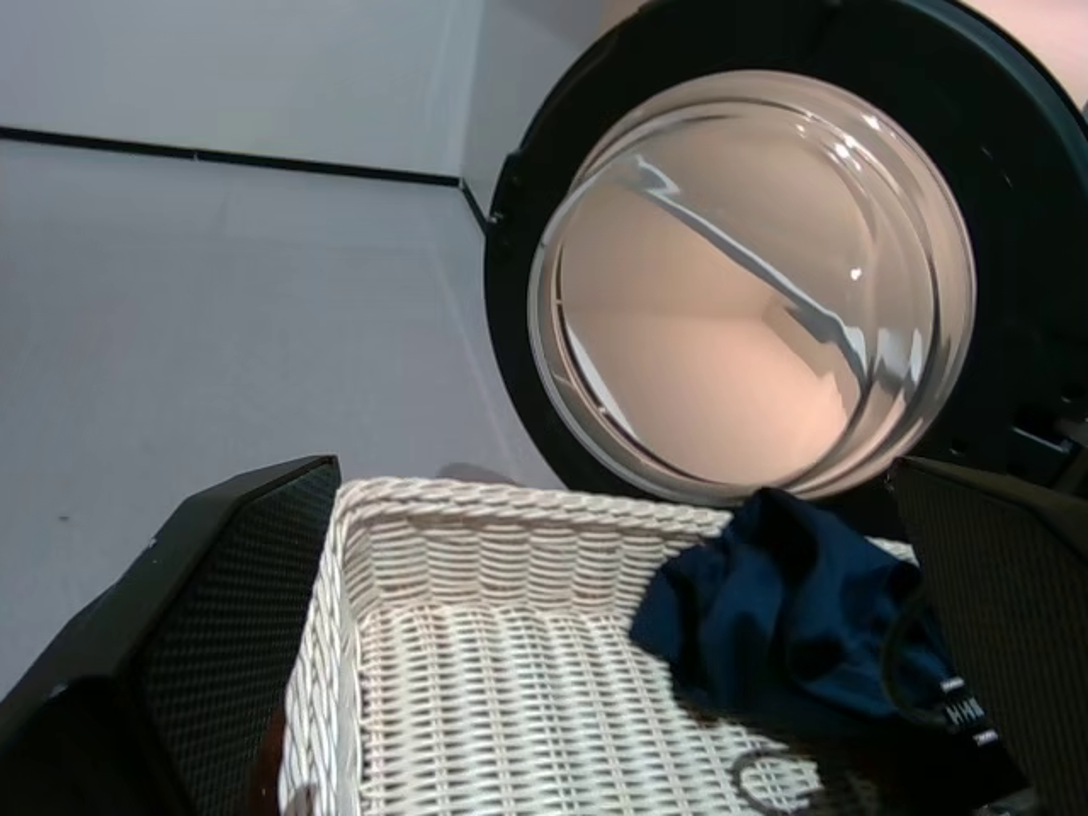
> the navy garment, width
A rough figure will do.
11 centimeters
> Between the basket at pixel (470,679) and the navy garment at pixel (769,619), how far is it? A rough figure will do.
14 centimeters
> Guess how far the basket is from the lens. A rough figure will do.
30 centimeters
